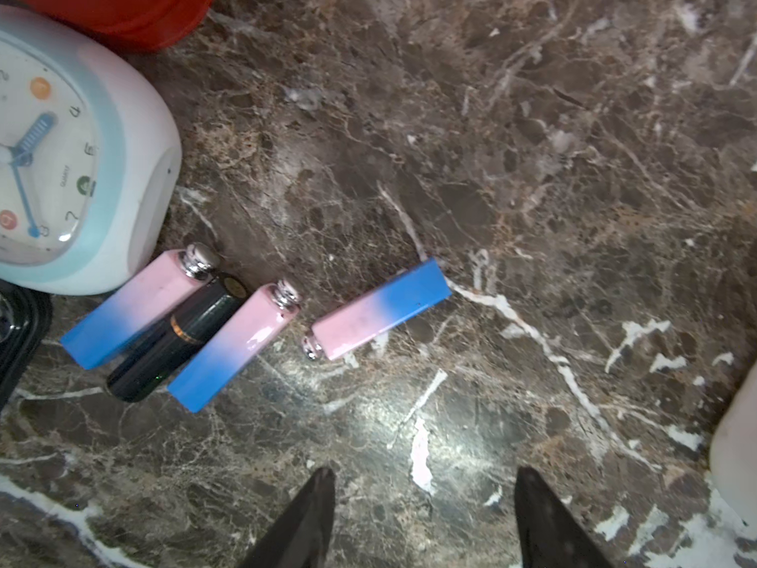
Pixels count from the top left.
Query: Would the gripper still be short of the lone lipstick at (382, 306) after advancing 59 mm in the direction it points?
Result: yes
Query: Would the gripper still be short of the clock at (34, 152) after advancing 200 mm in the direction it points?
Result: no
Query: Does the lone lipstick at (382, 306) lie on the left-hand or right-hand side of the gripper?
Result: Left, no doubt.
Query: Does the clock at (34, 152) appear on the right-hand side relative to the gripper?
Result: no
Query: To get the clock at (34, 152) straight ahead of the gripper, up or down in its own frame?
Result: Shift up.
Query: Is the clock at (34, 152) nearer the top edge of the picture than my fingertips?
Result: Yes.
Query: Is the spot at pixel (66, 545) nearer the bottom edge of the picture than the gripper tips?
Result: Yes.
